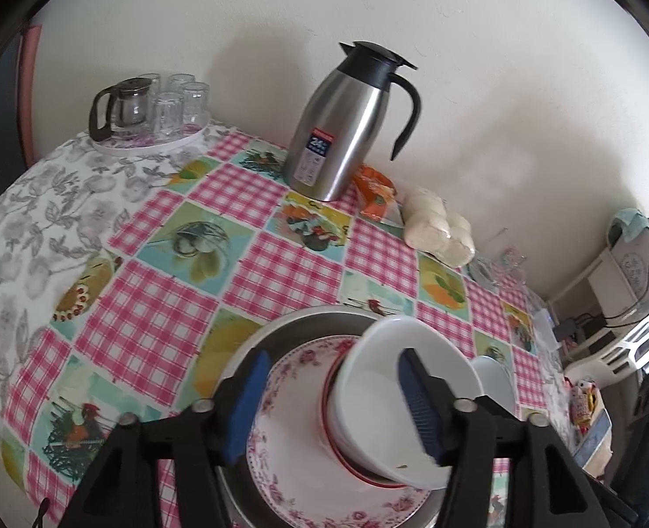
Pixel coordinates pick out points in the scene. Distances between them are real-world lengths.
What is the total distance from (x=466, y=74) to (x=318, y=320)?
0.527 meters

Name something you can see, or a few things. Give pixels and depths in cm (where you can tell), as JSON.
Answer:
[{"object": "white bowl", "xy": [389, 404]}, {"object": "floral plate", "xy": [297, 456], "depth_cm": 17.2}, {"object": "small pot", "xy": [132, 107], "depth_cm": 34.6}, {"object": "metal pan", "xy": [262, 338], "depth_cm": 19.8}, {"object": "red-rimmed bowl", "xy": [327, 421], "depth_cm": 14.2}]

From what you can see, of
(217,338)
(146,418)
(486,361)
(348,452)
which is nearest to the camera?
(348,452)

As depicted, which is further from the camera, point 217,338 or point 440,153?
point 440,153

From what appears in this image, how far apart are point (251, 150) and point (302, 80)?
0.605 feet

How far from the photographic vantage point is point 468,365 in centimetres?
17.0

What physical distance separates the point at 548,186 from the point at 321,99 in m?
0.556

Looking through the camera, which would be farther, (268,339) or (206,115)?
(206,115)

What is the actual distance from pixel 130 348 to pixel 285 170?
1.200ft

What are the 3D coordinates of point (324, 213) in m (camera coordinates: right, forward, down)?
(0.001, 0.436, -0.082)

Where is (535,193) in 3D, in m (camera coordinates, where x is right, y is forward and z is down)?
(0.502, 0.486, -0.183)

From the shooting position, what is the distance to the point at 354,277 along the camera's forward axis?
14.43 inches

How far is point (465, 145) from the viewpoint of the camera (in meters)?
0.475

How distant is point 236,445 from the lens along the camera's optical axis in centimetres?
6.4

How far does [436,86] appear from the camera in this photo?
41.2cm

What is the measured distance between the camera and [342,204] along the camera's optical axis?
0.475m

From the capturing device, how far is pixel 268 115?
51.8 centimetres

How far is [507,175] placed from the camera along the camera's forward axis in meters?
0.485
